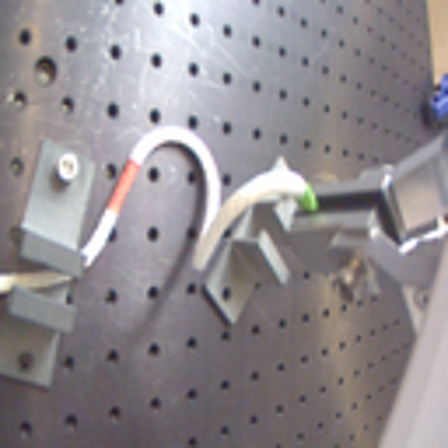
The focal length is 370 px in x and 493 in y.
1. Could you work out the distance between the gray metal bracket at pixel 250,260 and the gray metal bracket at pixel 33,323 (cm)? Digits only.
13.1
